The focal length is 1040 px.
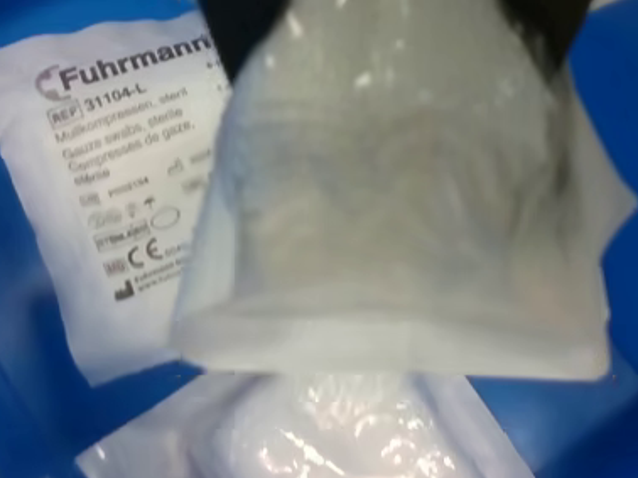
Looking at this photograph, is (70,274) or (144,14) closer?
(70,274)

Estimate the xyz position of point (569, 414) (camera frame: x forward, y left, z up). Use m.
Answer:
(0.257, -0.061, -0.043)

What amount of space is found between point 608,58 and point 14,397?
148 mm

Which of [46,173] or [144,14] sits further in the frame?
[144,14]

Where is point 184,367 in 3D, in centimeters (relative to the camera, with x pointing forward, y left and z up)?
(24.6, 3.1, -3.0)

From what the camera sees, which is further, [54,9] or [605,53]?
[54,9]

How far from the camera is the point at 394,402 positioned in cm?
22.7

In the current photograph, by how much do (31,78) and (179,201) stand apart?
46 mm

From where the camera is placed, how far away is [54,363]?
246mm

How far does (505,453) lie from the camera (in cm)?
24.6

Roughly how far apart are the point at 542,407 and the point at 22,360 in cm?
12.4

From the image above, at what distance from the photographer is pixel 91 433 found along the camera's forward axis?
0.790 feet

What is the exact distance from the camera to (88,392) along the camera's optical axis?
24.4 cm

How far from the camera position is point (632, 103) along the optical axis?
0.199m

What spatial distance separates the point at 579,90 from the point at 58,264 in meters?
0.115

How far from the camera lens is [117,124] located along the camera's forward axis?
0.765 ft

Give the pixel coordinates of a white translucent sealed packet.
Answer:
(394, 205)

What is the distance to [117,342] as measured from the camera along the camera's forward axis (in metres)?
0.219
